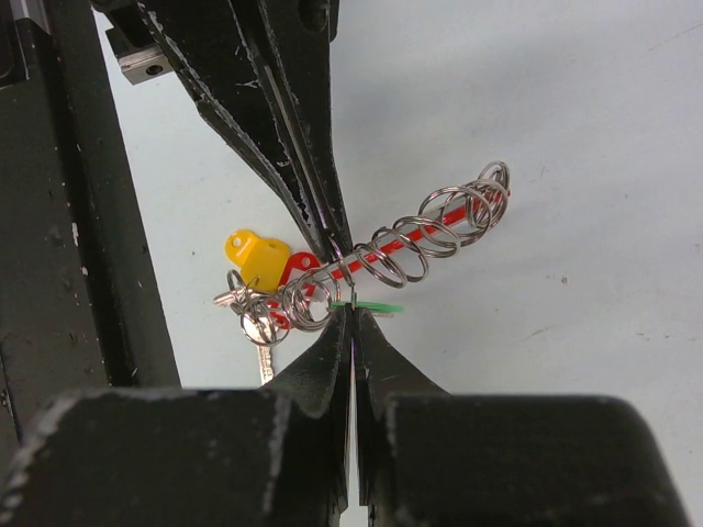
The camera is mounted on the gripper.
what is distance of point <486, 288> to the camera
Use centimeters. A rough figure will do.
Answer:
Around 27 centimeters.
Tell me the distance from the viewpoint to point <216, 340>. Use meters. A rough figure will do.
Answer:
Approximately 0.27 meters.
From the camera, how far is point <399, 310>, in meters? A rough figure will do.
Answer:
Depth: 0.27 meters.
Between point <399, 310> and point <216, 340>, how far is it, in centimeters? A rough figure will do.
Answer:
Somewhere around 12 centimeters.
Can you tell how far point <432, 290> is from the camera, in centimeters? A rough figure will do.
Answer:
Somewhere near 27 centimeters.
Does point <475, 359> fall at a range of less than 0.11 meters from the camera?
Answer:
No
